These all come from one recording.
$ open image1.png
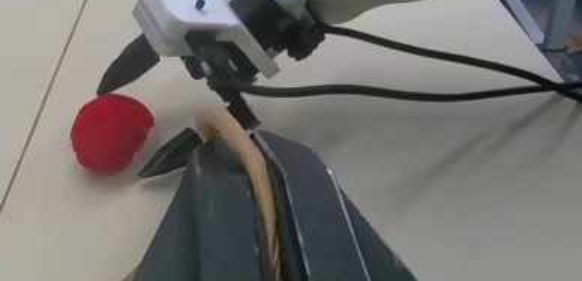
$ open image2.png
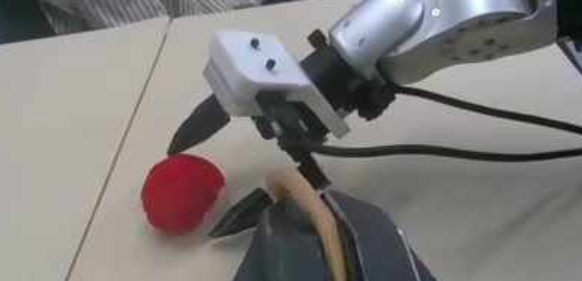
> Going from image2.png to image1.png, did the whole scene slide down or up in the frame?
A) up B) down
A
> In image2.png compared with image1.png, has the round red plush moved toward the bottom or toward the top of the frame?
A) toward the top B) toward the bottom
B
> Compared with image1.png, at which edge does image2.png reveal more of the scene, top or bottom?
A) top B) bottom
A
